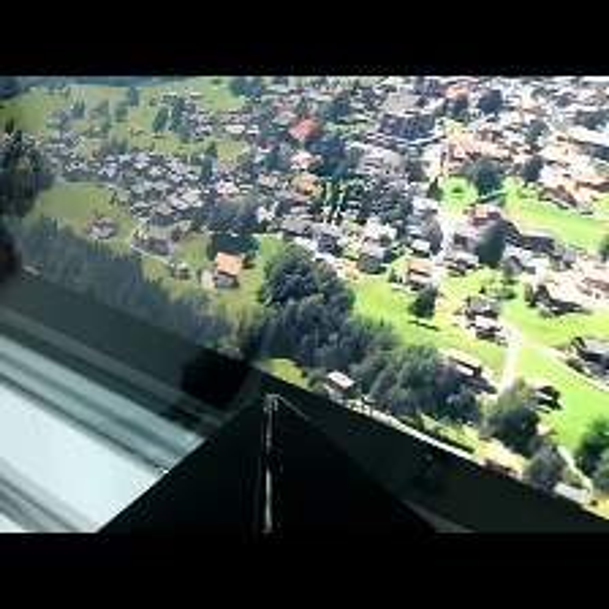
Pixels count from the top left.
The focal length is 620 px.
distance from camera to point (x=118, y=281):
55 cm
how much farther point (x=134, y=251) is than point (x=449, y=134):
14 cm
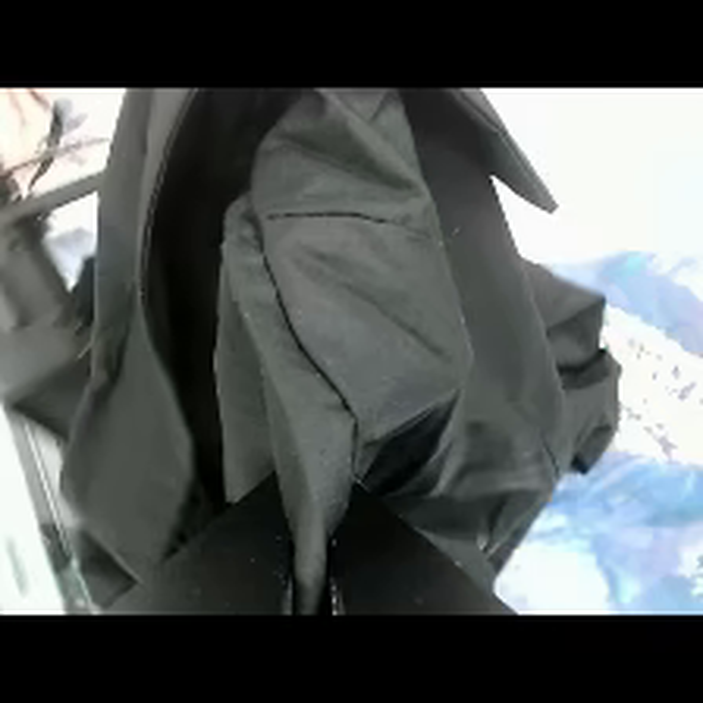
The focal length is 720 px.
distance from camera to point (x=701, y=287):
49 cm
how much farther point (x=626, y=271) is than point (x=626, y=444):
7 cm
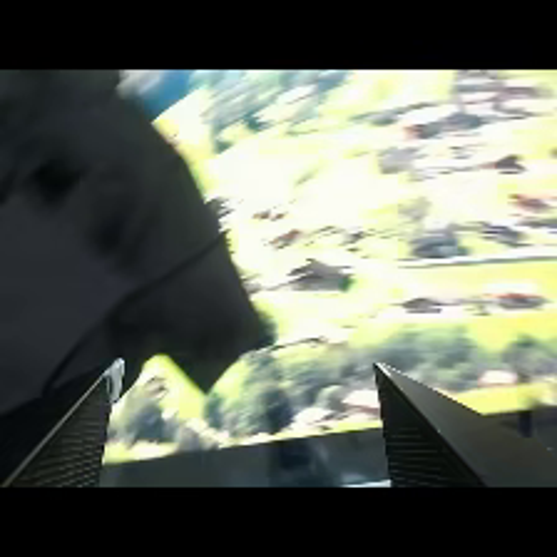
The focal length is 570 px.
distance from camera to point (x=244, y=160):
40 cm
